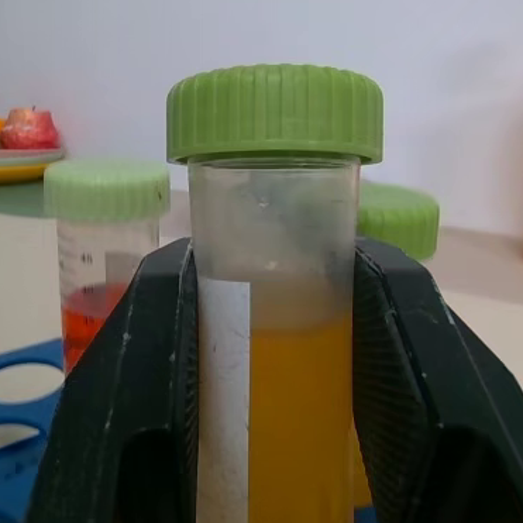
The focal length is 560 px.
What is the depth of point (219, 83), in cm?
7.6
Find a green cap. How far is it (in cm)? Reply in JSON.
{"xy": [241, 109], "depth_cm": 7.5}
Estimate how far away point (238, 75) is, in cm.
7.5
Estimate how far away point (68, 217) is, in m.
0.146
